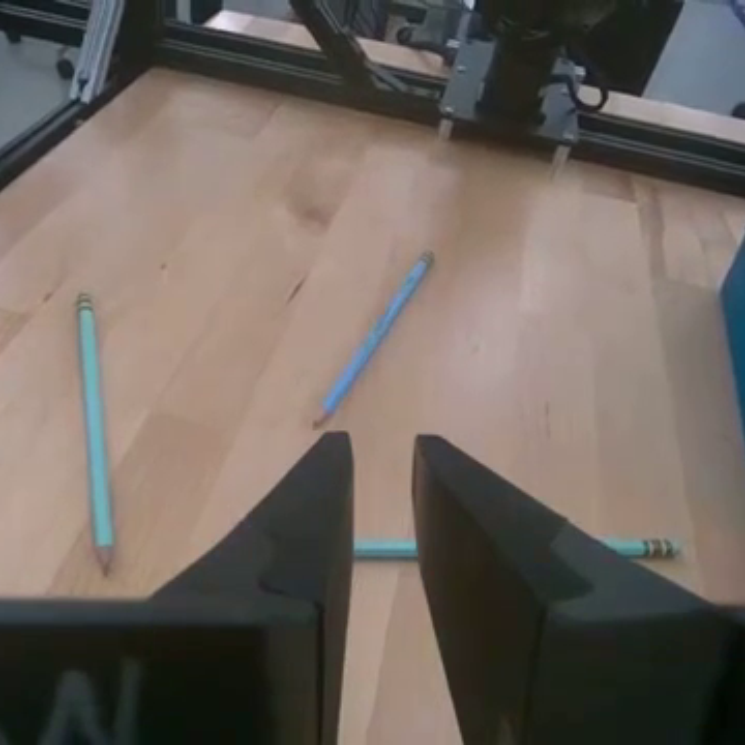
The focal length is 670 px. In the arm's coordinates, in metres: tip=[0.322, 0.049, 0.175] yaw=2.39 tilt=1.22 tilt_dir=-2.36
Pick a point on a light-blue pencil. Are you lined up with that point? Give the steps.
Light-blue pencil: at (381, 330)
Where the gripper would land if lowered straight down: below the image
Error right in the image ~ 0.046 m
Error up in the image ~ 0.257 m
Image right, in the arm's axes = (cos(yaw), sin(yaw)) = (cos(2.39), sin(2.39)) = (-0.731, 0.683)
Image up, in the arm's axes = (-sin(yaw), cos(yaw)) = (-0.683, -0.731)
Move = error right * image right + error up * image up = 0.046 * (-0.731, 0.683) + 0.257 * (-0.683, -0.731) = (-0.209, -0.156) m
Goal = tip + move = (0.322, 0.049) + (-0.209, -0.156) = (0.113, -0.107) m
Distance to move = sqrt((-0.209)**2 + (-0.156)**2) = 0.261 m
Lined up (within 0.02 m)? 0.261 >= 0.02, so no
